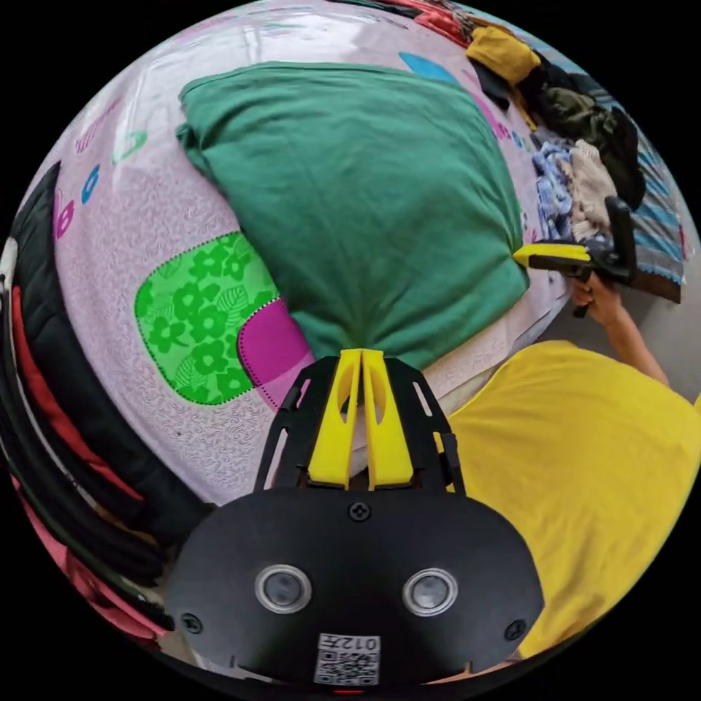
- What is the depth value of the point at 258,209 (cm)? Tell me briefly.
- From where the picture was taken, the point at 258,209 is about 10.6 centimetres away.
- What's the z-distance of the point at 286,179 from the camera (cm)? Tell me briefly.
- From the viewpoint of this photo, the point at 286,179 is 10.4 centimetres away.
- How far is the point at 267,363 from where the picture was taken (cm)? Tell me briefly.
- The camera is separated from the point at 267,363 by 15.1 centimetres.
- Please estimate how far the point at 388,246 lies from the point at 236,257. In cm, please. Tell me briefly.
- The point at 236,257 lies at a distance from the point at 388,246 of about 11.2 centimetres.
